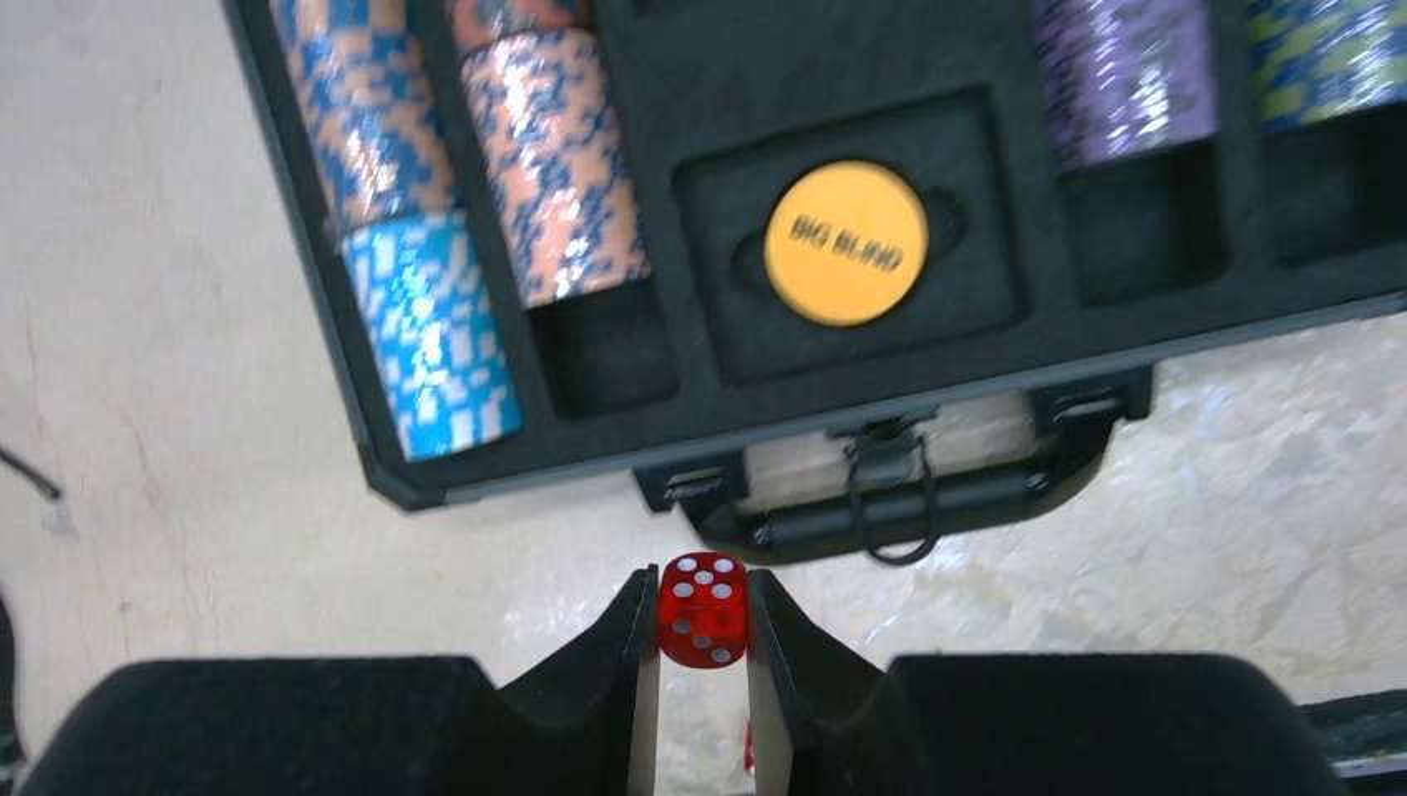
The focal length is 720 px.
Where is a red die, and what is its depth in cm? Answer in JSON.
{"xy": [704, 602], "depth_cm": 12.8}
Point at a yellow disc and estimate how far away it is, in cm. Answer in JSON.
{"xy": [843, 244], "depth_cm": 22.1}
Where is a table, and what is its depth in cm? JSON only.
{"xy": [199, 549], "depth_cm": 30.6}
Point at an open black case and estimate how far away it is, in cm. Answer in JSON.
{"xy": [500, 481], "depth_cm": 22.9}
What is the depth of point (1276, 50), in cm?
18.1
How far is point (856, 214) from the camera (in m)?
0.219
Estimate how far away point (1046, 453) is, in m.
0.236
